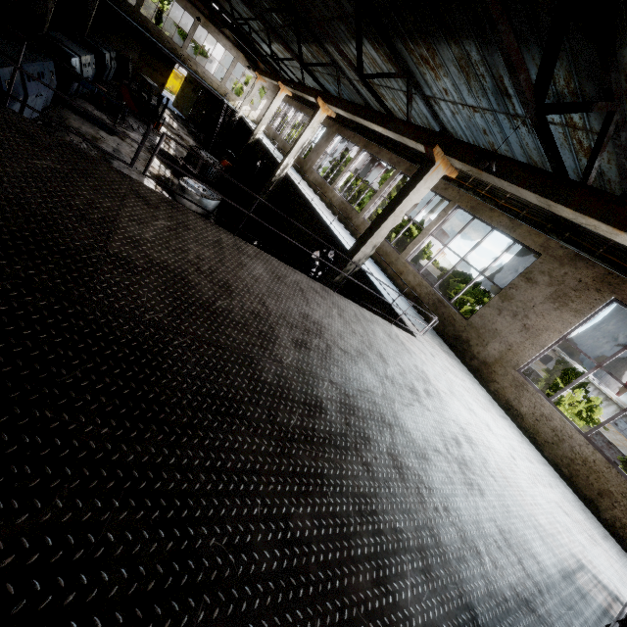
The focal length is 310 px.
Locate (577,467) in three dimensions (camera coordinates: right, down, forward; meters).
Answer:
(5.58, 3.26, 6.63)

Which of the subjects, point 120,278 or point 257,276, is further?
point 257,276

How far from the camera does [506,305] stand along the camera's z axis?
8820 millimetres

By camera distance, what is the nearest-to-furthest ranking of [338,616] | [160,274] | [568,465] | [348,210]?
[338,616] < [160,274] < [568,465] < [348,210]

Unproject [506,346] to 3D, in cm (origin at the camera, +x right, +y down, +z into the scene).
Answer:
(520, 89, 847)

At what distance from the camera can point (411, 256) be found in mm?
12164

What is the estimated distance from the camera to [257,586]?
1.43 m

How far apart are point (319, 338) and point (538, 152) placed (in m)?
9.09

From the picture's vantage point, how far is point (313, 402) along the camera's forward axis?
2.79 m

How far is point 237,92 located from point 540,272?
59381 millimetres

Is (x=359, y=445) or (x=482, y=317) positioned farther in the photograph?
(x=482, y=317)

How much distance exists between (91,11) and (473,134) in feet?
102

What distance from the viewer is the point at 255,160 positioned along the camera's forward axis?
31.3 m

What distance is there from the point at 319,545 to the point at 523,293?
29.9 feet

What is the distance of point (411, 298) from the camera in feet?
37.1

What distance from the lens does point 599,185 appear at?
25.6ft

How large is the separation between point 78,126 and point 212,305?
16.8 metres

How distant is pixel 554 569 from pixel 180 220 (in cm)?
579

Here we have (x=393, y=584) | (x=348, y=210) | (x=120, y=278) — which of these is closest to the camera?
(x=393, y=584)

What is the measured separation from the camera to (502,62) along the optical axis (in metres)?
6.85

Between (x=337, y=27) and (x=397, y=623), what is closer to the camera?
(x=397, y=623)

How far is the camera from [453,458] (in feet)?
12.6

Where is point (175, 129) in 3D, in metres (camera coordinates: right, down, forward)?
(-11.49, -15.34, 26.17)
